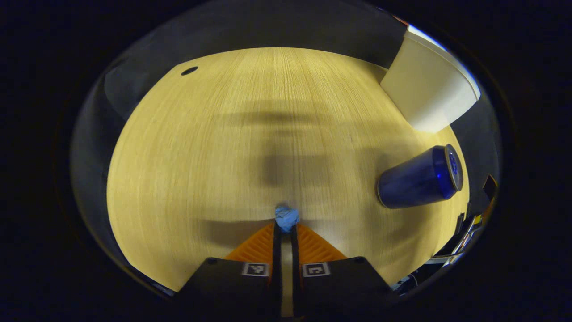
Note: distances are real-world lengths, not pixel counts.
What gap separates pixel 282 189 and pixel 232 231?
0.265 feet

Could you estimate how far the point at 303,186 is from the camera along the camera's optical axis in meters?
0.16

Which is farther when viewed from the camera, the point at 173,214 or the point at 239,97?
the point at 239,97

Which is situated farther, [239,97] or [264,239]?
[239,97]

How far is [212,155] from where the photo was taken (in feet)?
0.53

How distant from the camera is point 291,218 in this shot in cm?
13.4

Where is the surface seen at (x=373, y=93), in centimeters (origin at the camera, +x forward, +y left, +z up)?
(24.0, -19.7, 18.2)

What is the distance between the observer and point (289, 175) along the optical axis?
163 millimetres

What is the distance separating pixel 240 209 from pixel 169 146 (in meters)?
0.15

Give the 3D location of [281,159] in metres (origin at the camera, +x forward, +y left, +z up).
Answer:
(0.168, 0.005, 0.006)

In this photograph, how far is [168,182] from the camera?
0.14 meters

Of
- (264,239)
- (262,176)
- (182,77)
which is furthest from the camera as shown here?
(182,77)

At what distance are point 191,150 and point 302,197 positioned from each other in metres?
0.16

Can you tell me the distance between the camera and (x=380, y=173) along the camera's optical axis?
173mm

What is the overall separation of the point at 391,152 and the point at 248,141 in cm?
21.9

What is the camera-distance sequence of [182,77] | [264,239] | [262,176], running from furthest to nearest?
[182,77], [262,176], [264,239]

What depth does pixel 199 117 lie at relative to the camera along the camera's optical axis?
0.18 metres

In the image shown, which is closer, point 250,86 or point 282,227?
point 282,227

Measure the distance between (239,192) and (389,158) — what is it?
222mm

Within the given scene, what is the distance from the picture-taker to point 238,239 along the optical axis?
134 millimetres

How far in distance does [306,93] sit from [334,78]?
0.332 feet

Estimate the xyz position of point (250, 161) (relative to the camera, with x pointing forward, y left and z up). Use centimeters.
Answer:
(16.4, 4.2, 0.4)

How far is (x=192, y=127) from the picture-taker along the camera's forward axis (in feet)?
0.57
